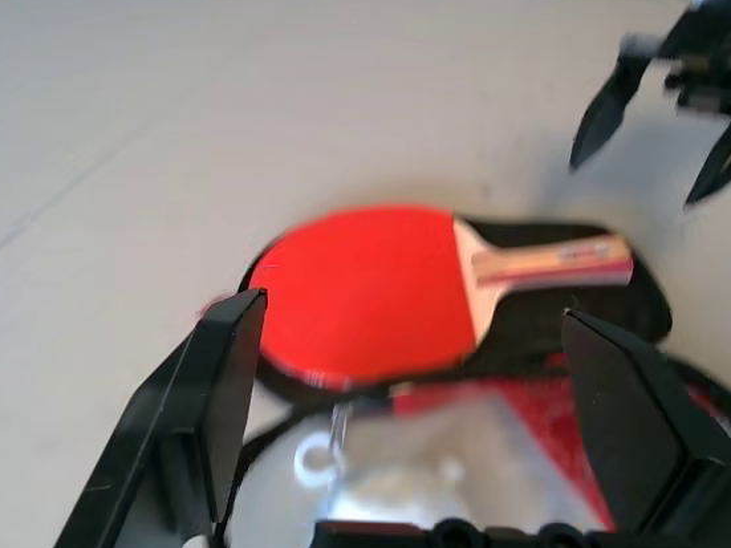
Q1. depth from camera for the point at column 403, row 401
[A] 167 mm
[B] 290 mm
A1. [B] 290 mm

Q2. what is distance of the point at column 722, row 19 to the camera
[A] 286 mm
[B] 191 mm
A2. [A] 286 mm

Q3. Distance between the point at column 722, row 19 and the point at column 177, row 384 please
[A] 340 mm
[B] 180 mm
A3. [A] 340 mm

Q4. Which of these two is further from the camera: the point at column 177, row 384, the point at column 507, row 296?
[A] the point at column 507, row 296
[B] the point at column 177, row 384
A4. [A] the point at column 507, row 296

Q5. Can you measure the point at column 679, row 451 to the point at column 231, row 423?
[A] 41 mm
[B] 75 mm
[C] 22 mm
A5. [B] 75 mm

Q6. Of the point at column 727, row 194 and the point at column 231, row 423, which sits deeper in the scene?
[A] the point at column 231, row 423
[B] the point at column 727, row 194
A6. [B] the point at column 727, row 194

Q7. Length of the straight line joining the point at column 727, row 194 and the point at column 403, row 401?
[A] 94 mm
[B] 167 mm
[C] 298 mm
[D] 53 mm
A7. [C] 298 mm

